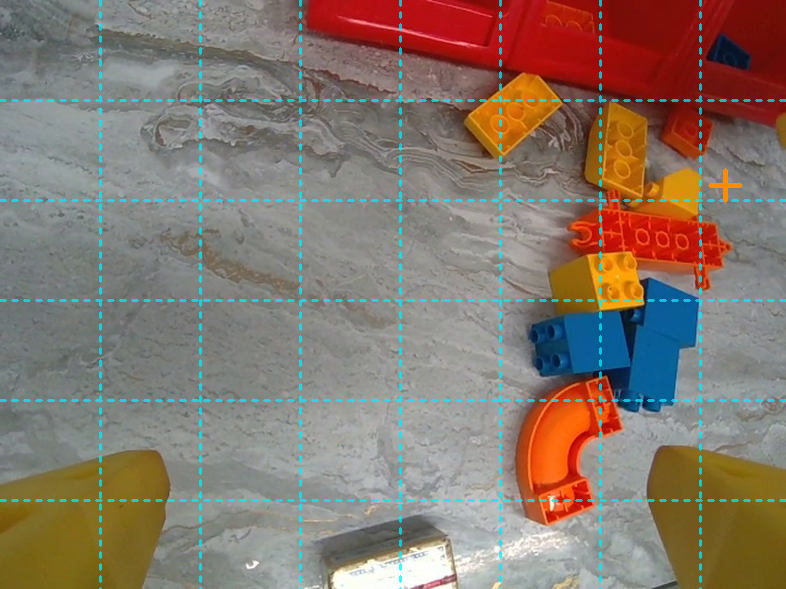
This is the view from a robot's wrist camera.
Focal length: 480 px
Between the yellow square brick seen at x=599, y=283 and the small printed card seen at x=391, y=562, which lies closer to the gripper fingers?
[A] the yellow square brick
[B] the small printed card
[B] the small printed card
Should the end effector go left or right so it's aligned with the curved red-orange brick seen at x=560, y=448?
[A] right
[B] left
[A] right
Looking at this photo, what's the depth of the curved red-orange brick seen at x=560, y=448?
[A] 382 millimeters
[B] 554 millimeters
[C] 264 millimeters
[C] 264 millimeters
